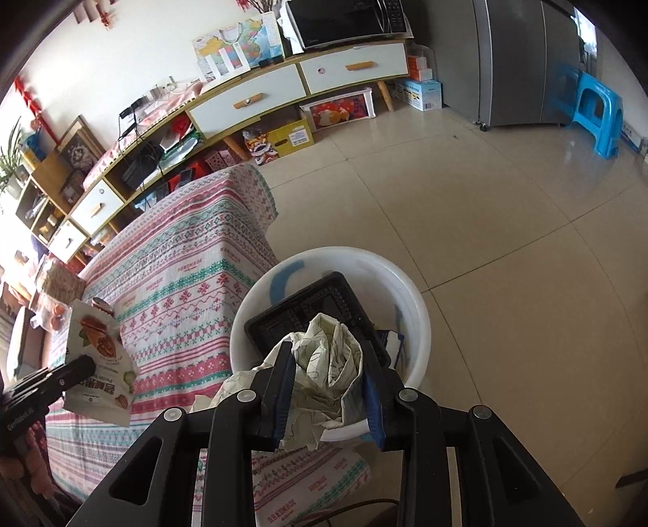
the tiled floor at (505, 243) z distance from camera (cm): 52.4
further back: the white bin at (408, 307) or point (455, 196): point (455, 196)
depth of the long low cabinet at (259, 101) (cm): 78.7
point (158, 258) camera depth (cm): 32.4
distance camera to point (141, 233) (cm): 39.0
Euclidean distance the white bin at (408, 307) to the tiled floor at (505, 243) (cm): 51.1
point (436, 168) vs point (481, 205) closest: point (481, 205)
